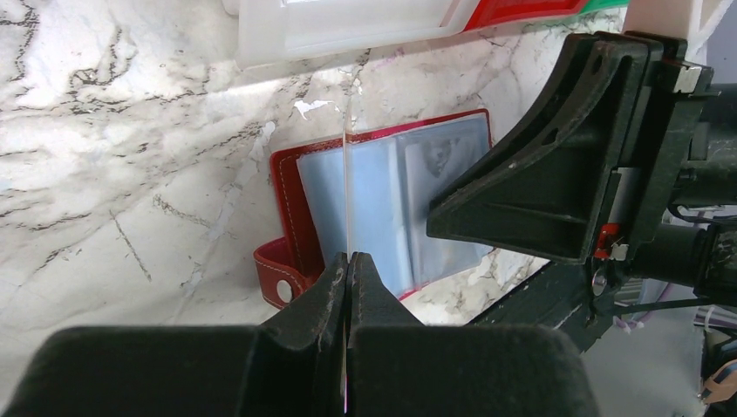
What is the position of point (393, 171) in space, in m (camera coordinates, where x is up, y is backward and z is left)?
(0.021, -0.212, -0.014)

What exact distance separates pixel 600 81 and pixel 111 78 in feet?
0.617

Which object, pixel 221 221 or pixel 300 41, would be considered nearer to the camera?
pixel 300 41

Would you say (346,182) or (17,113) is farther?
(346,182)

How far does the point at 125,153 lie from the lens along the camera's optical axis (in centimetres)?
14.5

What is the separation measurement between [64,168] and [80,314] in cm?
5.5

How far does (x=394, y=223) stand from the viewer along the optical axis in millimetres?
216

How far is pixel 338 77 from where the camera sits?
0.195 m

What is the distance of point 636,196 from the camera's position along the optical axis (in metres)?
0.168

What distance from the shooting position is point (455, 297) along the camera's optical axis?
270 millimetres

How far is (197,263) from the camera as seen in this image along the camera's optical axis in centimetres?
16.6

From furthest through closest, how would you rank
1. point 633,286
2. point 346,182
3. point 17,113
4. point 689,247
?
1. point 633,286
2. point 689,247
3. point 346,182
4. point 17,113

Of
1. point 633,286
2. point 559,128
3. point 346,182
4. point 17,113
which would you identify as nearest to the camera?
point 17,113

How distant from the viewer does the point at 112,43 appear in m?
0.139

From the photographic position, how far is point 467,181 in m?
0.213

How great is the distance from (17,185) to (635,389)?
66.7 centimetres

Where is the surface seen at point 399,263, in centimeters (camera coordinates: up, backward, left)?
(-3.2, -22.2, -1.8)

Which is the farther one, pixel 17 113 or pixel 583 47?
pixel 583 47

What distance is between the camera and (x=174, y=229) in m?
0.158

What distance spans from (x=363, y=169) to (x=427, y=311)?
0.372ft

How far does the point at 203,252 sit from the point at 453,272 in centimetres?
15.7

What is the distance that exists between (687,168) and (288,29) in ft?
0.572

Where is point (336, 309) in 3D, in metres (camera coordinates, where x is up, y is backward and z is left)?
(-0.024, -0.089, 0.008)
